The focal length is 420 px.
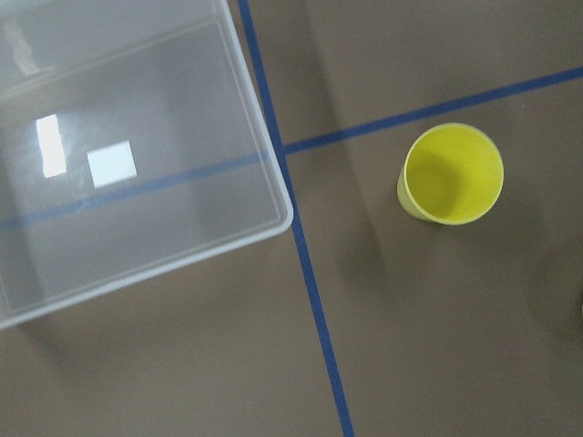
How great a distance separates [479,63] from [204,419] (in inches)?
17.22

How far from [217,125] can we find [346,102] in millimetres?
130

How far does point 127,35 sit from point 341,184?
0.862 ft

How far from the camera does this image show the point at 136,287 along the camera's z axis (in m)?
0.417

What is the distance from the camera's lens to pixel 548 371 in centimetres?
39.6

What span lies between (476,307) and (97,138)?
0.408 m

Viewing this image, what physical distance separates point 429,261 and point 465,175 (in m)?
0.087

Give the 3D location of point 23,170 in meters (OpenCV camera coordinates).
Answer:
(-0.273, -0.051, 0.429)

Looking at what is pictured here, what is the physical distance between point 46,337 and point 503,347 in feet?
1.450

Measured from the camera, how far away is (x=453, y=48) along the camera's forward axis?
0.417 m

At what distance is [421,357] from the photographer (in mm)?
402

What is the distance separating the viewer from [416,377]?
0.401m

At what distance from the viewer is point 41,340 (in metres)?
0.418

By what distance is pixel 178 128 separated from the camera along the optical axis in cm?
42.3

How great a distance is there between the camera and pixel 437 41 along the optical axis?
1.370 ft

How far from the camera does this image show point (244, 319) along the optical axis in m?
0.411

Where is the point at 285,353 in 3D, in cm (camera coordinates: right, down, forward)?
(-0.6, 12.8, 40.7)

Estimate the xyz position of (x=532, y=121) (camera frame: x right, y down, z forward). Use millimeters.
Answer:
(233, -97, 410)
